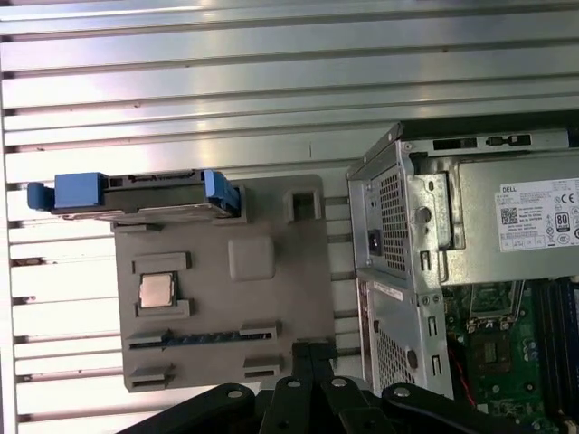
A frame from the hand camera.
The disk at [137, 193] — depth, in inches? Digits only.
8.7
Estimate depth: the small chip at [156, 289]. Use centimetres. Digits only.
35.5
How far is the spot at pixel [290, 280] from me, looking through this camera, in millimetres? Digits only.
368
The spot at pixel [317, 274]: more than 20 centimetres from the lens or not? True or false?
True
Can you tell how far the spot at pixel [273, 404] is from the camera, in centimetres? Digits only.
9.7
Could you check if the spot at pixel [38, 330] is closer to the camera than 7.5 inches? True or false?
False
